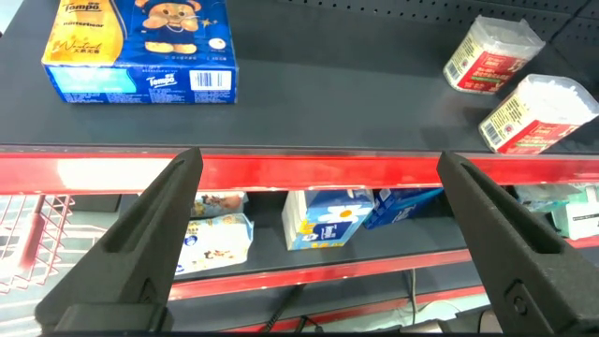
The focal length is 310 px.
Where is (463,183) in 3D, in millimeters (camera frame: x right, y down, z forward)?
(59, 4, 109)

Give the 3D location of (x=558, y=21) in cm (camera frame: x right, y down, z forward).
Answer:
(49.5, -28.7, 57.7)

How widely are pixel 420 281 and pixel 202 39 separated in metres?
1.116

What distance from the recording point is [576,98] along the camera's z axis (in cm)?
35.2

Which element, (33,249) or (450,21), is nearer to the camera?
(33,249)

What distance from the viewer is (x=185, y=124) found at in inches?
11.84

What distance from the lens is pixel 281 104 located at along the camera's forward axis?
0.346m

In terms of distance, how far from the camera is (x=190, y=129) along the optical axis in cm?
29.8

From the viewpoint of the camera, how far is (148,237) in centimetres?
8.2

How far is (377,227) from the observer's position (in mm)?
764

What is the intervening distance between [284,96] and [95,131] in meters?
0.191

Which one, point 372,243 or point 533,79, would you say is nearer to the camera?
point 533,79

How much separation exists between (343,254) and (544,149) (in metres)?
0.440

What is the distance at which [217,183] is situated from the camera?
0.979 feet

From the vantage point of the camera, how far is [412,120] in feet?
1.255

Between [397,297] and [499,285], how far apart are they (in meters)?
1.072

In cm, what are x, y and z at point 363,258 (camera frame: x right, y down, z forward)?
(15.2, 20.0, 71.1)

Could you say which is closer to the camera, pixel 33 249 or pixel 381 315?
pixel 33 249

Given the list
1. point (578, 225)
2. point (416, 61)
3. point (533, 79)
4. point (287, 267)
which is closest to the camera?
point (533, 79)

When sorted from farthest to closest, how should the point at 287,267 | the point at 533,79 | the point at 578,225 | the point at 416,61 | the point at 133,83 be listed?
the point at 578,225
the point at 287,267
the point at 416,61
the point at 533,79
the point at 133,83

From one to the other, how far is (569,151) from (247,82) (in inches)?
17.61

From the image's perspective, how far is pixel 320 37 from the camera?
17.36 inches

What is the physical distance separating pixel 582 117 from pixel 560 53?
344mm
